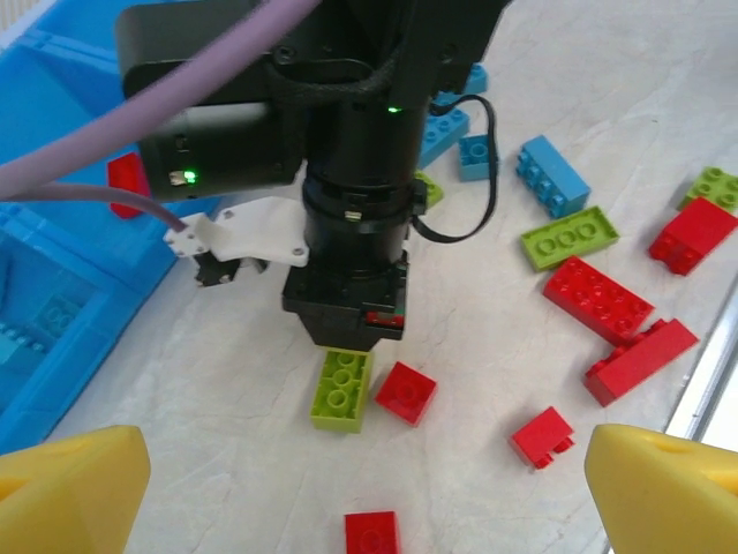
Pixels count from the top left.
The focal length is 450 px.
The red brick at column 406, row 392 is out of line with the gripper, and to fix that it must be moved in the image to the left.
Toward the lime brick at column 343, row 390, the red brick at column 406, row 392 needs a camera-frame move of 42 mm left, 1 mm up and 2 mm forward.
